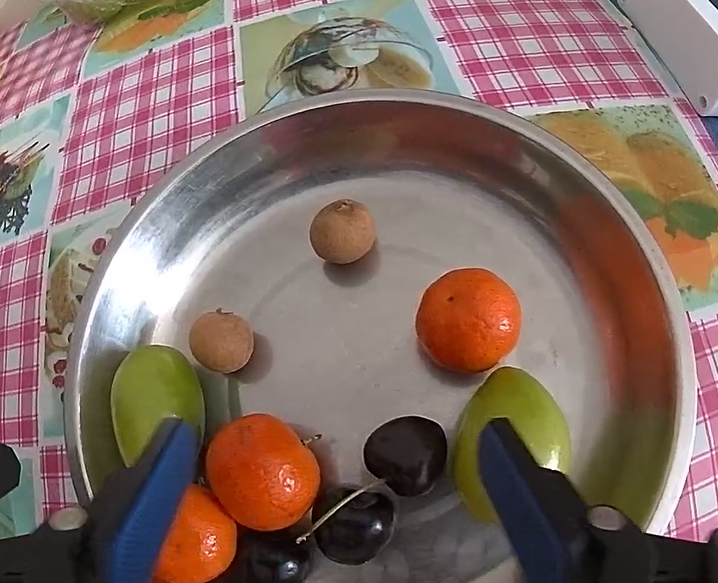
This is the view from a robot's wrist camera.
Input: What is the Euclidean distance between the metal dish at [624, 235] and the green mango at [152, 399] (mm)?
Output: 182 mm
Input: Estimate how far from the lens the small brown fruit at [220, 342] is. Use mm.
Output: 167 mm
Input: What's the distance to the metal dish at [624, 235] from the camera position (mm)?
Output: 154 mm
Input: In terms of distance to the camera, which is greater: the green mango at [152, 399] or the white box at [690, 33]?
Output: the white box
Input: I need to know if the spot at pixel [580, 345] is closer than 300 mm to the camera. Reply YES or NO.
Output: YES
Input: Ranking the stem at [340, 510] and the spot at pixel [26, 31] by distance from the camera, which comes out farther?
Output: the spot at pixel [26, 31]
